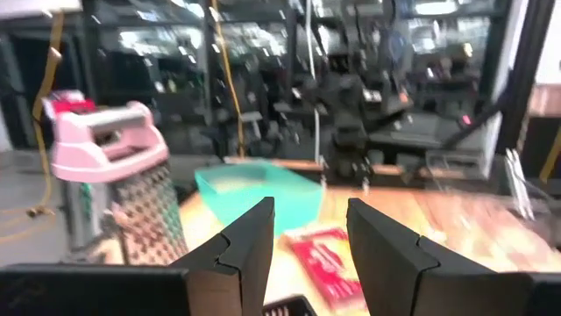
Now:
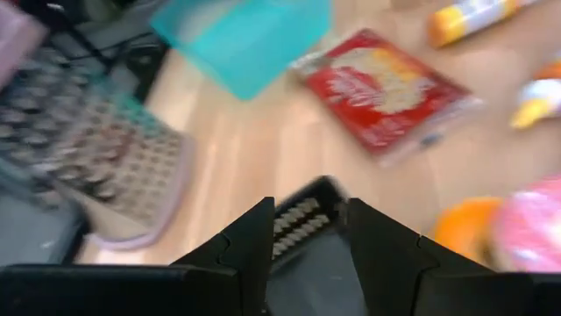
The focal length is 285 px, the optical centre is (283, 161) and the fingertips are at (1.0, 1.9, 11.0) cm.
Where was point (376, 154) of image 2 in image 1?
[333, 302]
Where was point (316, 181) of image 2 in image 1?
[294, 296]
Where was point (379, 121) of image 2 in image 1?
[339, 282]
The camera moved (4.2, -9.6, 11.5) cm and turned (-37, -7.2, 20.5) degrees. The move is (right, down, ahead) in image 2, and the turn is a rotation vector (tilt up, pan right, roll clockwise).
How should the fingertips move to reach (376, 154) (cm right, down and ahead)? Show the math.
In image 1: (333, 302)
Lens distortion: small
With the camera's turn undone = (333, 302) rotated by (37, 7.2, -20.5) degrees = (379, 80)
Shift in y = 80 − 154 = -74 px
Pixels from centre = 80 − 161 = -81 px
Depth = (focal length × move down − pixels from centre × move ahead) ÷ shift = (285 × (-9.6) − (-81) × 11.5) ÷ (-74) = (-2736 − (-931.5)) ÷ (-74) = -1804.5 ÷ (-74) = 24.4 cm
Right of the camera = (x − centre x) × depth ÷ focal length = (376 − 283) × 24.4 ÷ 285 = 8.0 cm
Down from the camera = (y − centre y) × depth ÷ focal length = (154 − 161) × 24.4 ÷ 285 = -0.6 cm
Offset = (right, down, depth) − fingertips = (8.0, -0.6, 24.4) − (1.0, 1.9, 11.0) = (7.0, -2.5, 13.4) cm
Would closing now pinch that exact spot? no
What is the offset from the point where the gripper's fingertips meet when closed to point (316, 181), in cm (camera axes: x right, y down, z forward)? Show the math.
In image 1: (294, 296)
Lens distortion: small
With the camera's turn undone = (294, 296) rotated by (37, 7.2, -20.5) degrees = (340, 88)
Shift in y = 88 − 181 = -93 px
Pixels from centre = 88 − 161 = -73 px
Depth = (focal length × move down − pixels from centre × move ahead) ÷ shift = (285 × (-9.6) − (-73) × 11.5) ÷ (-93) = (-2736 − (-839.5)) ÷ (-93) = -1896.5 ÷ (-93) = 20.4 cm
Right of the camera = (x − centre x) × depth ÷ focal length = (316 − 283) × 20.4 ÷ 285 = 2.4 cm
Down from the camera = (y − centre y) × depth ÷ focal length = (181 − 161) × 20.4 ÷ 285 = 1.4 cm
Offset = (right, down, depth) − fingertips = (2.4, 1.4, 20.4) − (1.0, 1.9, 11.0) = (1.4, -0.5, 9.4) cm
Would closing now pinch that exact spot? no
